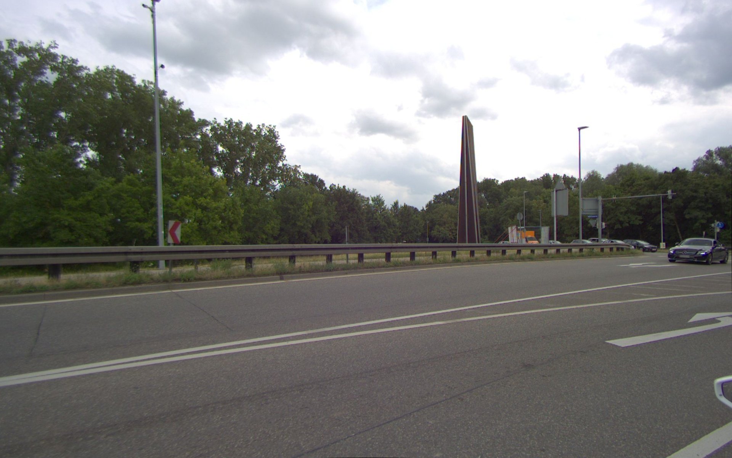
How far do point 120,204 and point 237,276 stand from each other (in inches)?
1786

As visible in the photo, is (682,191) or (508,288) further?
(682,191)

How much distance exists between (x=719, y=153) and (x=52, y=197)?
102 m

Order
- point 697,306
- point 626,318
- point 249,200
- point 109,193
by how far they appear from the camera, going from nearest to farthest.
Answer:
point 626,318, point 697,306, point 109,193, point 249,200

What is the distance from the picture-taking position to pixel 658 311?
6909 millimetres

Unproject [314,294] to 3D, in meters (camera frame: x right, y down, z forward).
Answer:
(-1.08, 1.20, 7.50)

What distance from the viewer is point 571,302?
751 cm

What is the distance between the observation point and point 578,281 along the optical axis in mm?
10838

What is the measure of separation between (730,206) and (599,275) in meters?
63.9

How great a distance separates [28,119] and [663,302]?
75.6 m

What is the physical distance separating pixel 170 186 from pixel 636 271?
161ft

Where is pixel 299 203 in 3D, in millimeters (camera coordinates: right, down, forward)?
(-12194, -4786, 65854)

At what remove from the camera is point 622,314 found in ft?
21.7

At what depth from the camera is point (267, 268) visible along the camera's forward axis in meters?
9.73

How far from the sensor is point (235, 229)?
57.0m

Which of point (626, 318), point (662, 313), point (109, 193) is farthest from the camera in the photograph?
point (109, 193)

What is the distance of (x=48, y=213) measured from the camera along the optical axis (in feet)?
125

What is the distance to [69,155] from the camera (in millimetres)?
36513

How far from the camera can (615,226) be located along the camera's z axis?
65.2 m

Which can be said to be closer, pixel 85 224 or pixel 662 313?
pixel 662 313

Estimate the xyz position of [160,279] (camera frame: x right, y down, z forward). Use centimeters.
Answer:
(-439, 96, 791)

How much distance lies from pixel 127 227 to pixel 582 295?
56.1m

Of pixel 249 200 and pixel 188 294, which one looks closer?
pixel 188 294
